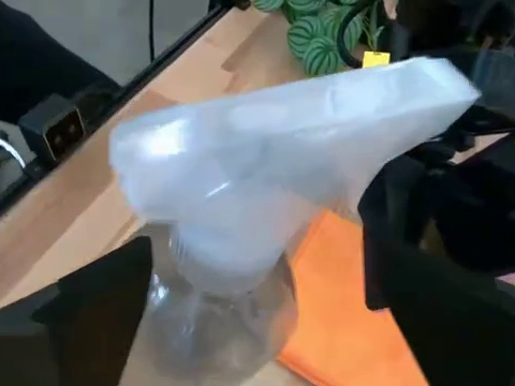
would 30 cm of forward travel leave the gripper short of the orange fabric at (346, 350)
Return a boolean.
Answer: false
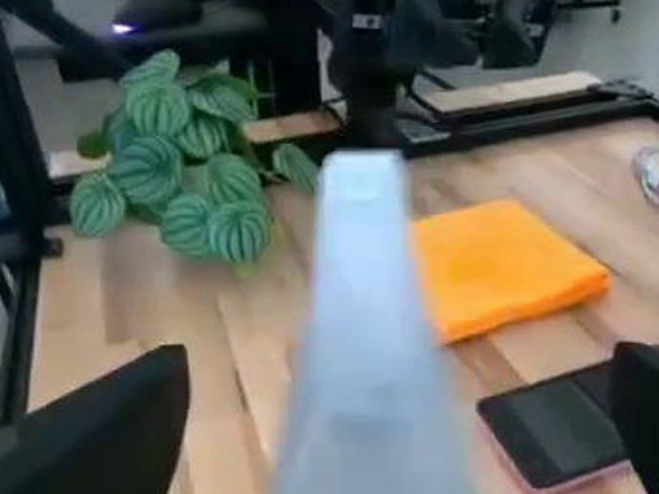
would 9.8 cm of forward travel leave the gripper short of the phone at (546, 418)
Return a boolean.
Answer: true
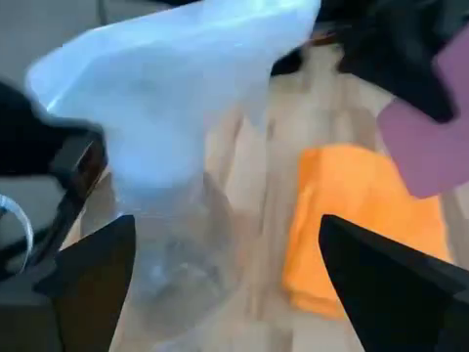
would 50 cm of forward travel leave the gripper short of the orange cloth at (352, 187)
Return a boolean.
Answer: false
